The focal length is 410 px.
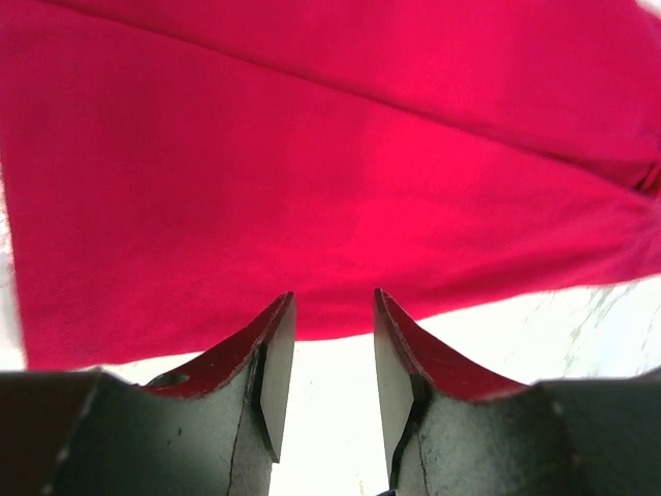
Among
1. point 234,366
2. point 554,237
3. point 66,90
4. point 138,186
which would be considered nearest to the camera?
point 234,366

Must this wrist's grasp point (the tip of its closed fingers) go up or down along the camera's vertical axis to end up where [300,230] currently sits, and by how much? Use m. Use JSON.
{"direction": "up", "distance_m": 0.028}

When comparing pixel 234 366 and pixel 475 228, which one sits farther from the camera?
pixel 475 228

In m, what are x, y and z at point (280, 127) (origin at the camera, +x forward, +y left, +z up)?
(0.170, 0.023, 0.051)

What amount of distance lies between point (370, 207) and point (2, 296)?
0.16 m

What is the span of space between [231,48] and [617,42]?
0.743ft

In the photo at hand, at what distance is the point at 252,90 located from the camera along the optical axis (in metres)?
0.16

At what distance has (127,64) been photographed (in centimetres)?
13.6

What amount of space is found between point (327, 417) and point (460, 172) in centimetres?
17.5

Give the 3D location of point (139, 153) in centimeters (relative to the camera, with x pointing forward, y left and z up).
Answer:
(14.9, 7.3, 3.6)

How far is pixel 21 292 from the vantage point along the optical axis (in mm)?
147

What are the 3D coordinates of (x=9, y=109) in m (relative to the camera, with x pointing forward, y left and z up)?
(0.126, 0.103, 0.044)

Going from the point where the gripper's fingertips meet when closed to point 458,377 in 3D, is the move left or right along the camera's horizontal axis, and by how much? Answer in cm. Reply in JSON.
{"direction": "right", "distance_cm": 2.4}

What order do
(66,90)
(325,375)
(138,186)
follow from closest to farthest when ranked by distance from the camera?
(66,90)
(138,186)
(325,375)

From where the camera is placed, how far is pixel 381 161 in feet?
0.66

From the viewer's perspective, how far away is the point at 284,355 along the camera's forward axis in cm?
11.6

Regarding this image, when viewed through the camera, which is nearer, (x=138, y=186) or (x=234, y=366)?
(x=234, y=366)

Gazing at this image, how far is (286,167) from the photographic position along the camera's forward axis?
17.9cm

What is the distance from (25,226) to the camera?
141mm

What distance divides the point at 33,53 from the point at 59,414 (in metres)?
0.14

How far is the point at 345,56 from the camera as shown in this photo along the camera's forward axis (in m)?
0.17

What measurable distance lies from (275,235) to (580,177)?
0.22 metres

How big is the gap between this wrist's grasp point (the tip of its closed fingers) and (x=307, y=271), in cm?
6.0

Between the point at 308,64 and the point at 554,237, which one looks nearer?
the point at 308,64

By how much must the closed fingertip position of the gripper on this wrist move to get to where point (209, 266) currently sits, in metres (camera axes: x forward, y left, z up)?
(0.031, 0.055, 0.011)

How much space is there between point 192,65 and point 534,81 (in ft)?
0.59

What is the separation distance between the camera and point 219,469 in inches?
2.44
